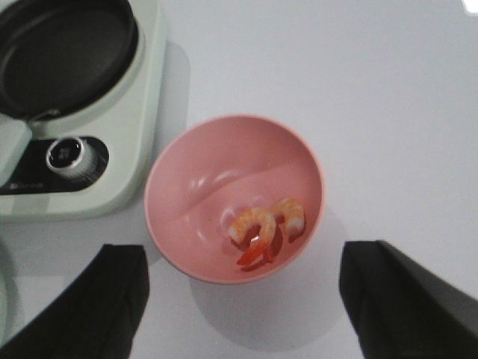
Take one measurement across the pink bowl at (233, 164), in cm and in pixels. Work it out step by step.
Physical size ≈ 13.0 cm
Opposite edges: (145, 199), (323, 199)
Apparent size = 323 − 145 = 178 px
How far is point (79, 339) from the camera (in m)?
0.073
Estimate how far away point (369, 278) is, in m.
0.089
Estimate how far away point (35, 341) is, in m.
0.071
